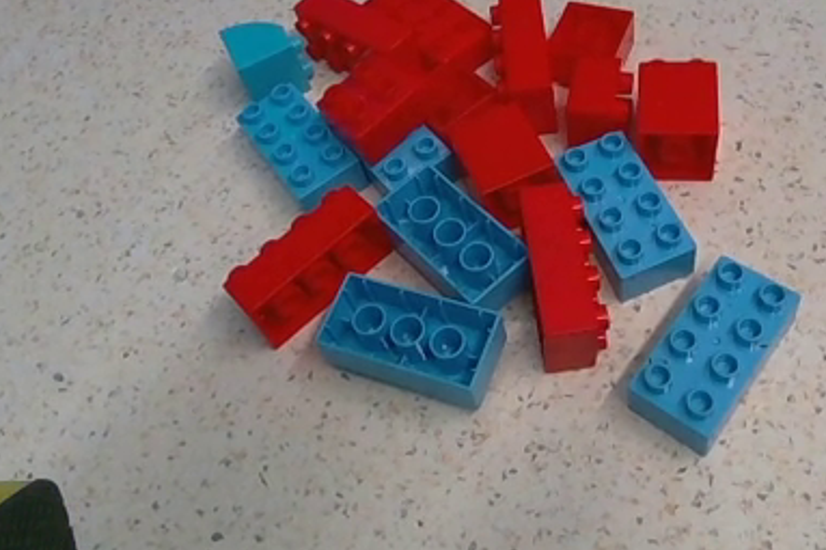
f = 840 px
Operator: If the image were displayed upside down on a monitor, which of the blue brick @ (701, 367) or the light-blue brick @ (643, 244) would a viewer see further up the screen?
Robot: The blue brick
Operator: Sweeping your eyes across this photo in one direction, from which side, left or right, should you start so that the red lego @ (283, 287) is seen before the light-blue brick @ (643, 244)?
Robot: Left
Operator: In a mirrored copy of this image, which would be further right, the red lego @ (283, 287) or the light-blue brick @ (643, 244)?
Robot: The red lego
